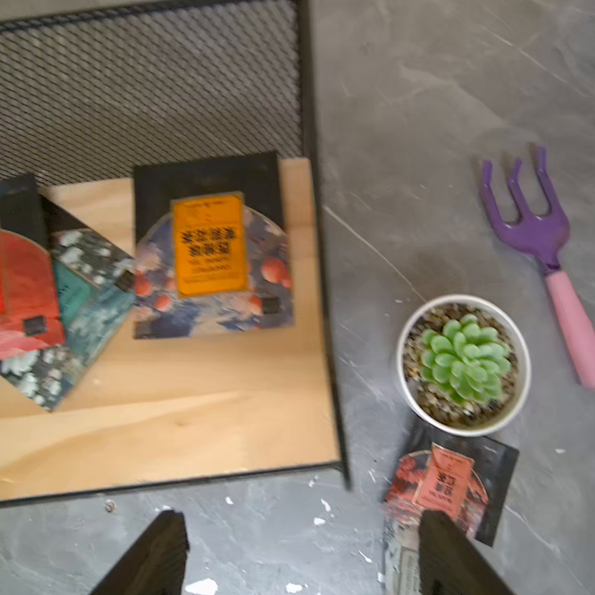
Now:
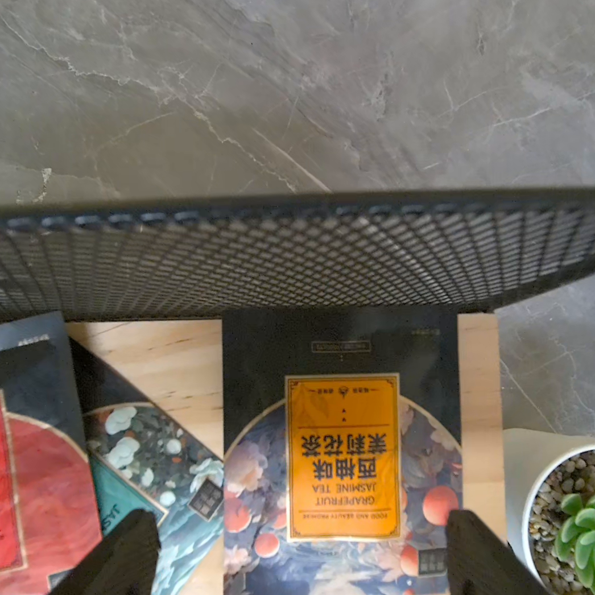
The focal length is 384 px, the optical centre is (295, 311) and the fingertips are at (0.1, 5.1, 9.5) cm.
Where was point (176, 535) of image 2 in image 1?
[105, 302]
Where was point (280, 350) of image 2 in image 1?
[167, 186]
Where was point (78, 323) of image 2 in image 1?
[45, 187]
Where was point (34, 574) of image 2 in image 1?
[13, 319]
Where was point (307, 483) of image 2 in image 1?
[186, 260]
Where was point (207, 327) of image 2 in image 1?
[124, 182]
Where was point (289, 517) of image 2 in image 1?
[176, 283]
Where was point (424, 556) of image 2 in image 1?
[265, 301]
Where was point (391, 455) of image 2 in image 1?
[239, 240]
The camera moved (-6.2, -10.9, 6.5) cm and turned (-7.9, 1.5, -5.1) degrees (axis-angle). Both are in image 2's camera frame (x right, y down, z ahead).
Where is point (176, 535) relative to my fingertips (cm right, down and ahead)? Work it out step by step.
In image 1: (105, 302)
Lens distortion: small
With the camera's turn undone = (105, 302) rotated by (7.9, -1.5, 5.1) degrees = (93, 230)
Parallax in y = 230 - 535 = -305 px
Pixels from centre = 230 - 311 = -81 px
Depth = (focal length × move down - pixels from centre × move ahead) / parallax = (384 × (-10.9) - (-81) × 6.5) / (-305) = (-4185.6 - (-526.5)) / (-305) = -3659.1 / (-305) = 12.0 cm
Right of the camera ≈ -3.8 cm
Down from the camera ≈ 6.6 cm
From the fingertips = (right, down, depth) - fingertips = (-3.8, 6.6, 12.0) - (0.1, 5.1, 9.5) = (-3.9, 1.5, 2.5) cm
Would closing now pinch that exact spot? no
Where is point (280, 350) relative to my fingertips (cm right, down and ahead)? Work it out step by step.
In image 1: (167, 186)
Lens distortion: small
With the camera's turn undone = (167, 186) rotated by (7.9, -1.5, 5.1) degrees = (163, 110)
Parallax in y = 110 - 350 = -240 px
Pixels from centre = 110 - 311 = -201 px
Depth = (focal length × move down - pixels from centre × move ahead) / parallax = (384 × (-10.9) - (-201) × 6.5) / (-240) = (-4185.6 - (-1306.5)) / (-240) = -2879.1 / (-240) = 12.0 cm
Right of the camera = (x - centre x) × depth / focal length = (280 - 295) × 12.0 / 384 = -0.5 cm
Down from the camera = (y - centre y) × depth / focal length = (350 - 311) × 12.0 / 384 = 1.2 cm
From the fingertips = (right, down, depth) - fingertips = (-0.5, 1.2, 12.0) - (0.1, 5.1, 9.5) = (-0.6, -3.9, 2.5) cm
Would closing now pinch that exact spot? no
